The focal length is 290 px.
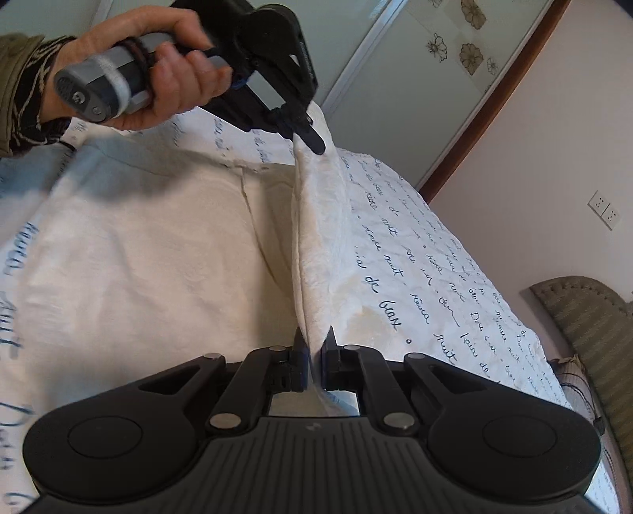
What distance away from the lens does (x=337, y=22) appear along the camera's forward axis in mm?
683

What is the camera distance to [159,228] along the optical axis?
0.721 ft

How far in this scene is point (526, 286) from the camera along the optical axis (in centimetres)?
115.8

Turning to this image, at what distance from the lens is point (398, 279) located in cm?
36.9

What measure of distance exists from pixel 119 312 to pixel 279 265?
0.14 m

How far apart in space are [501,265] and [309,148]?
4.564 ft

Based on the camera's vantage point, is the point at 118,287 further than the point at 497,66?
No

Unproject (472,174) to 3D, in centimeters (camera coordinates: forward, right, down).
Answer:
(139.3, 86.2, -49.8)

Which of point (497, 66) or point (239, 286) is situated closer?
point (239, 286)

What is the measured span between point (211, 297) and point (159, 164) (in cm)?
17.1

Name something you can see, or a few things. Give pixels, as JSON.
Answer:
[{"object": "pants", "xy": [321, 222]}, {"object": "wall socket", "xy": [600, 208]}]

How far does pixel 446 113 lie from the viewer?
1203 mm

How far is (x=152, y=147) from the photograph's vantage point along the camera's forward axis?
0.912 feet

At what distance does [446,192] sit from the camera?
1523mm

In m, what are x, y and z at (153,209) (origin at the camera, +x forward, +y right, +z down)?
(0.230, -0.141, -0.049)

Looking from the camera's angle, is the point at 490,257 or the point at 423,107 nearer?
the point at 423,107

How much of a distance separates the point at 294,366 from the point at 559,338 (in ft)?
4.85

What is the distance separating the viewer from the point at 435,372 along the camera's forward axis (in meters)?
0.08
